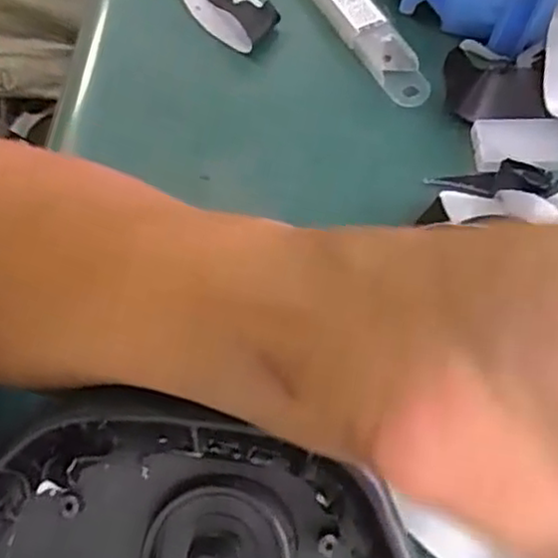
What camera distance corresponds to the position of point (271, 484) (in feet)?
0.687

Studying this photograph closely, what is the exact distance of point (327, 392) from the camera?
0.152 metres

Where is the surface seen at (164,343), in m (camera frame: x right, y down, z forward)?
(-0.029, 0.016, 0.183)

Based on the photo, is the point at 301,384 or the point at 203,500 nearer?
the point at 301,384

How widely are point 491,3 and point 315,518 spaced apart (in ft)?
0.867

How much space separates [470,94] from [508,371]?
0.250 meters

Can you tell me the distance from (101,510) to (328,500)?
6.4 centimetres

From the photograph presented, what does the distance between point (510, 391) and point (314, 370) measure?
0.139ft

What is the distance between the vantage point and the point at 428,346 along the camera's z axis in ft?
0.443

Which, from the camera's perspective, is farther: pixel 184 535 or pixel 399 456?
pixel 184 535

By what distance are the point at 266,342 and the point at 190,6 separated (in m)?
0.272

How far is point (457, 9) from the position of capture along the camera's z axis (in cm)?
35.0

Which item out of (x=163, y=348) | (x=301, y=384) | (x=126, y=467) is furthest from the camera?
(x=126, y=467)

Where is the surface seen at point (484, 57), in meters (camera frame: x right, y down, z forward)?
(0.111, -0.119, 0.355)

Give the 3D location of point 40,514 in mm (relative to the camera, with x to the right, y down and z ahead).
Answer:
(-65, 63, 201)

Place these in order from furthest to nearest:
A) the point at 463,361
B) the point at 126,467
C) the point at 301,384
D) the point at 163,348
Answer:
the point at 126,467, the point at 163,348, the point at 301,384, the point at 463,361

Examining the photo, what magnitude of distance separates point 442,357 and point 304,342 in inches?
1.38

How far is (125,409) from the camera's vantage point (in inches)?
7.59

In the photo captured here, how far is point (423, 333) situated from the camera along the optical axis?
0.137 meters

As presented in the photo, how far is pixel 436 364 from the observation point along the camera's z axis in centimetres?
13.4

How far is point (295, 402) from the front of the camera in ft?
0.529

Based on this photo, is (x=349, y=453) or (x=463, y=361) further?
(x=349, y=453)

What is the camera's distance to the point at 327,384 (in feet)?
0.496
